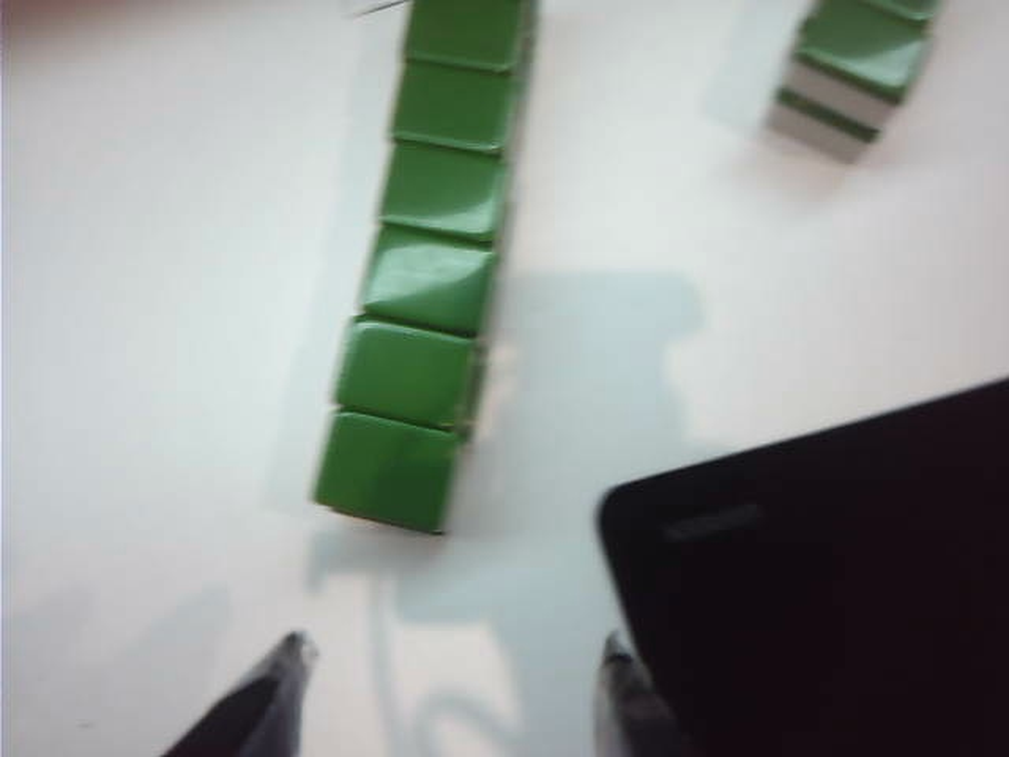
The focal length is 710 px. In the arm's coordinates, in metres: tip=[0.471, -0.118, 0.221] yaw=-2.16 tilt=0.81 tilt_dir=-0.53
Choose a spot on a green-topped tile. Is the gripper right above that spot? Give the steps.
Green-topped tile: pixel (387, 469)
Where the gripper would land: (516, 627)
Gap right in the picture ≈ -0.041 m
Gap up in the picture ≈ 0.049 m
Picture right, in the arm's axes = (cos(yaw), sin(yaw)) = (cos(-2.16), sin(-2.16)) = (-0.556, -0.831)
Picture up, in the arm's axes = (-sin(yaw), cos(yaw)) = (0.831, -0.556)
Move = gap right × picture right + gap up × picture up = -0.041 × (-0.556, -0.831) + 0.049 × (0.831, -0.556) = (0.064, 0.007) m
Target = tip + move = (0.471, -0.118) + (0.064, 0.007) = (0.535, -0.111) m
Distance to move = √(0.064² + 0.007²) = 0.064 m
Lined up (within 0.02 m)? 0.064 ≥ 0.02, so no
